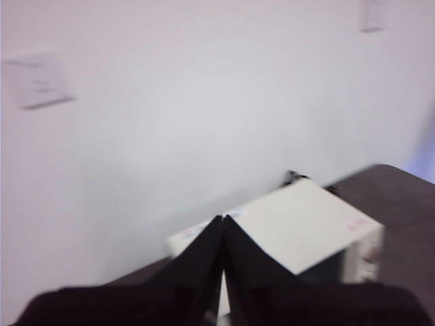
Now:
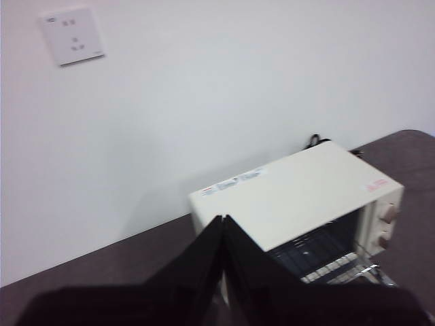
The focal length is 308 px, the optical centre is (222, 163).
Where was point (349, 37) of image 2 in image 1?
[318, 79]
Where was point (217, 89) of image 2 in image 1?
[192, 129]
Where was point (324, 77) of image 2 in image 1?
[297, 116]
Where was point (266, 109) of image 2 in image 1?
[241, 148]
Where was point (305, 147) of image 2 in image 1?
[282, 184]
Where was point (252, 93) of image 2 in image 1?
[227, 133]
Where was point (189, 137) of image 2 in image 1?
[164, 178]
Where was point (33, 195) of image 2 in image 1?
out of view
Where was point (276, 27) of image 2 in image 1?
[248, 70]
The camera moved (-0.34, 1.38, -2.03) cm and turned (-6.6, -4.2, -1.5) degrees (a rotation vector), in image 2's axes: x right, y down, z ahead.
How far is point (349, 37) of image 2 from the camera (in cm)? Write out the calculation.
In image 1: (318, 79)
Lens distortion: small
Without the rotation = (318, 79) rotated by (6.6, 4.2, 1.5) degrees = (351, 40)
Disparity in y = 40 − 37 = 3 px, too small to triangulate
Depth ≈ 82.4 cm
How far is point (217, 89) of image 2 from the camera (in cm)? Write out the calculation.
In image 1: (192, 129)
Lens distortion: small
Without the rotation = (192, 129) rotated by (6.6, 4.2, 1.5) degrees = (216, 92)
Disparity in y = 92 − 89 = 3 px, too small to triangulate
Depth ≈ 74.8 cm
